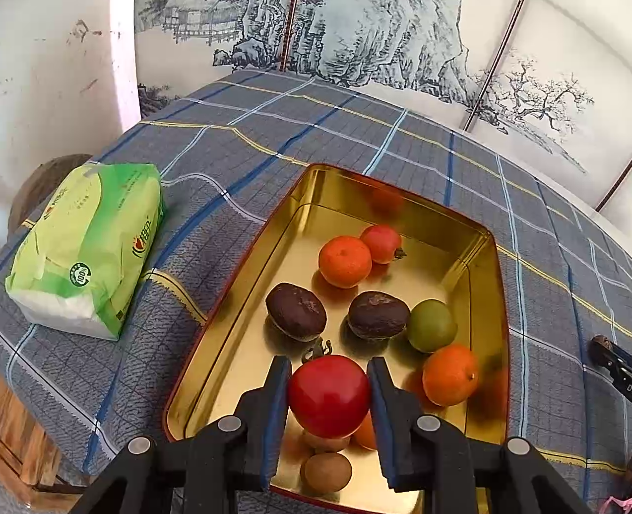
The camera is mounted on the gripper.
Is the green tissue pack at pixel 84,252 in excess of 10 cm from the lens? Answer: Yes.
At what distance from the camera does the small red fruit at pixel 382,244 appear? I need it in cm. Number only. Answer: 24.0
Estimate the true distance between the gold tin at pixel 233,298 and the green tissue pack at pixel 84,252. I need it in cm. Number only. Answer: 10.7
Report the depth value at the orange at pixel 345,261. I need it in cm. Number only. Answer: 21.6
Check whether the red tomato at pixel 329,394 lies at a greater depth than point 230,169. Answer: No.
Calculate the distance from point 166,285 to the red tomato at pixel 329,394. I need it in cm. Number only. Answer: 13.5
Estimate the real-world distance between point 88,379 and point 230,169. I need it in cm. Number only. Answer: 23.4
